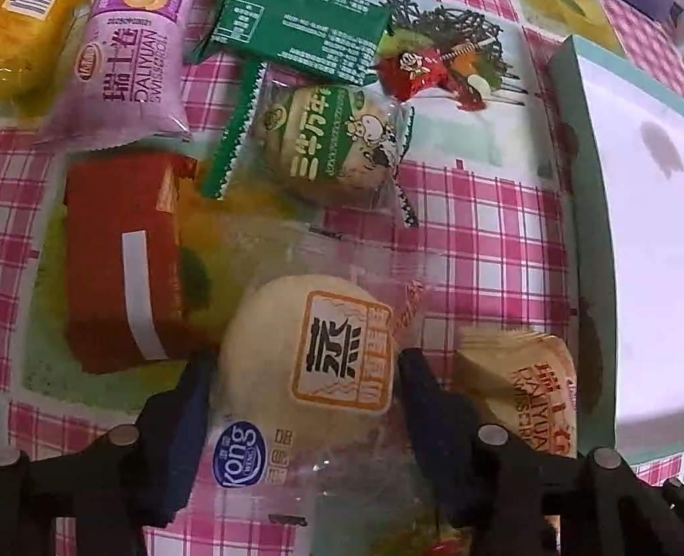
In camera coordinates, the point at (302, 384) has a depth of 101 mm.
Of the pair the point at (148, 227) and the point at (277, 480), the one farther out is the point at (148, 227).
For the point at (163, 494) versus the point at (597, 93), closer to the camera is the point at (163, 494).
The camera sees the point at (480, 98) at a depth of 192 mm.
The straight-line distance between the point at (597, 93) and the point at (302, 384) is 258 mm.
